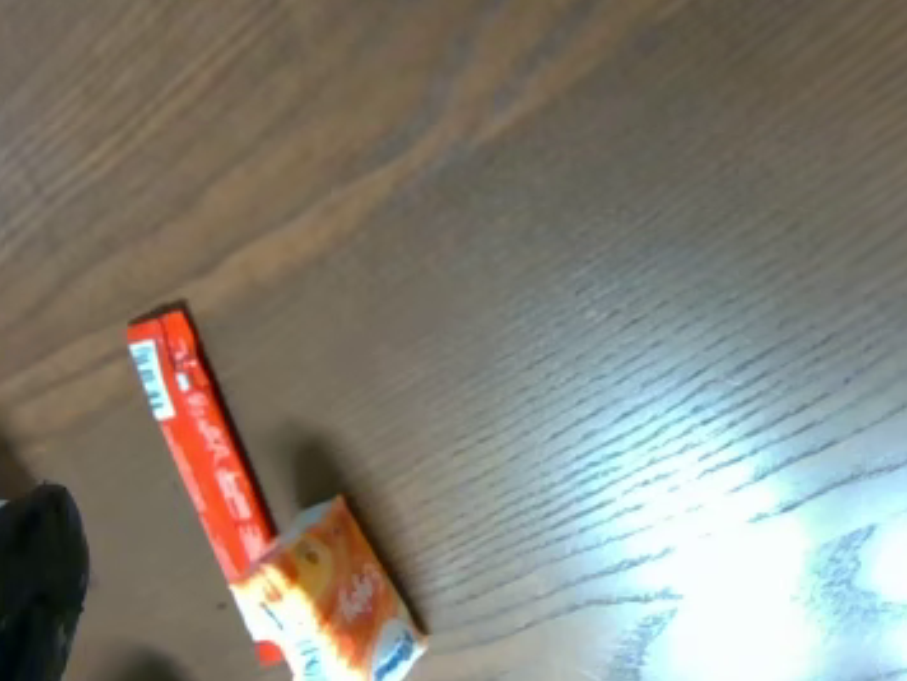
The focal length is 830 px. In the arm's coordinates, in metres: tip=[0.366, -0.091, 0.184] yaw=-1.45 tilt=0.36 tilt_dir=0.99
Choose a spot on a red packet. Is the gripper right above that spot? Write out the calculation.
Red packet: pixel (184, 399)
Going straight down, the gripper lands at: (650, 249)
Gap right in the picture ≈ -0.185 m
Gap up in the picture ≈ -0.071 m
Picture right, in the arm's axes = (cos(yaw), sin(yaw)) = (cos(-1.45), sin(-1.45)) = (0.121, -0.993)
Picture up, in the arm's axes = (-sin(yaw), cos(yaw)) = (0.993, 0.121)
Move = gap right × picture right + gap up × picture up = -0.185 × (0.121, -0.993) + (-0.071) × (0.993, 0.121) = (-0.093, 0.175) m
Target = tip + move = (0.366, -0.091) + (-0.093, 0.175) = (0.273, 0.084) m
Length of the move = √((-0.093)² + 0.175²) = 0.198 m
Lined up (within 0.02 m)? 0.198 ≥ 0.02, so no
